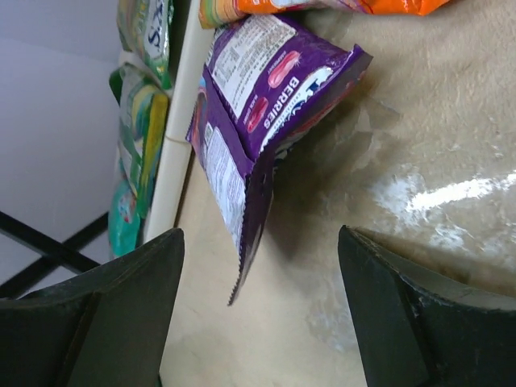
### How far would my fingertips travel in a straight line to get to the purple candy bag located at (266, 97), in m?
From the end effector fingertips to the purple candy bag located at (266, 97) it is 0.063 m.

